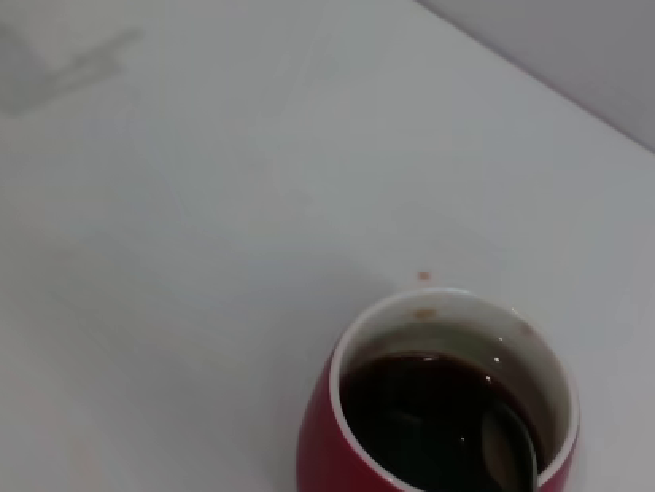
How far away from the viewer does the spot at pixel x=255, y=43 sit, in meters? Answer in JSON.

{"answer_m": 0.509}

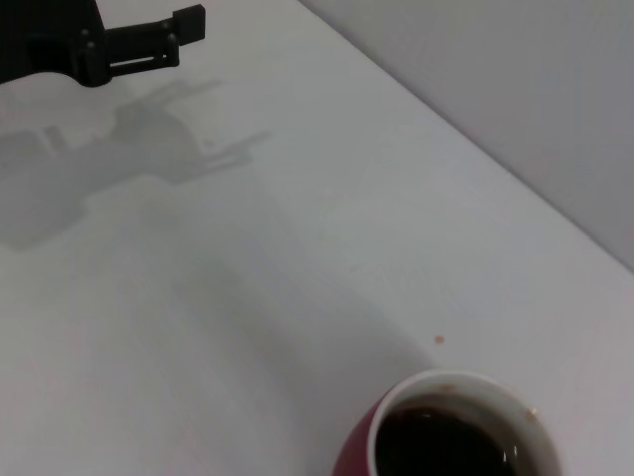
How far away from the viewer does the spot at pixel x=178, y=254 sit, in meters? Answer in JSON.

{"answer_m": 0.375}

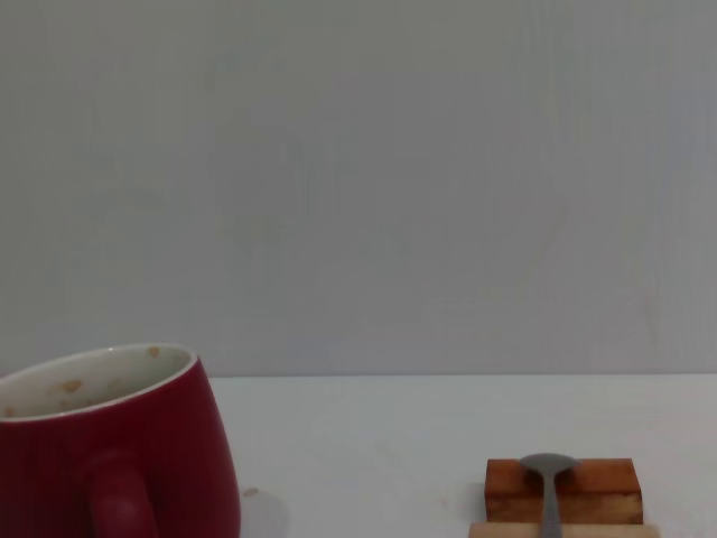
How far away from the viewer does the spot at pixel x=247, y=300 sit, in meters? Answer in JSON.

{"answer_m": 0.475}

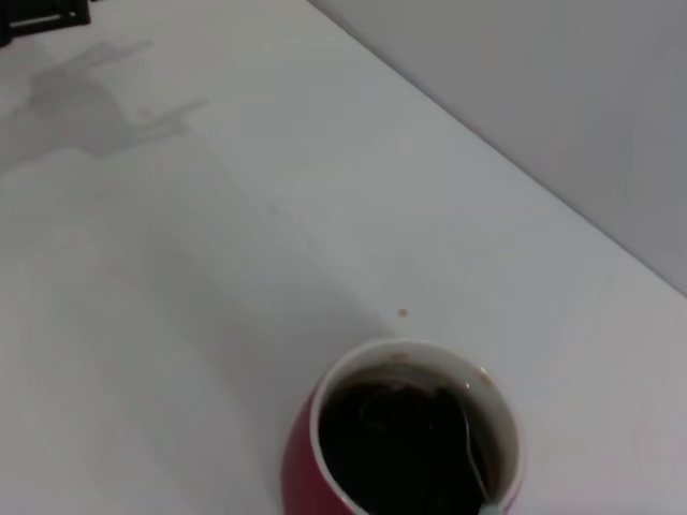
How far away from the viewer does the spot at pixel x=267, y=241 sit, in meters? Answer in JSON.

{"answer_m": 0.374}

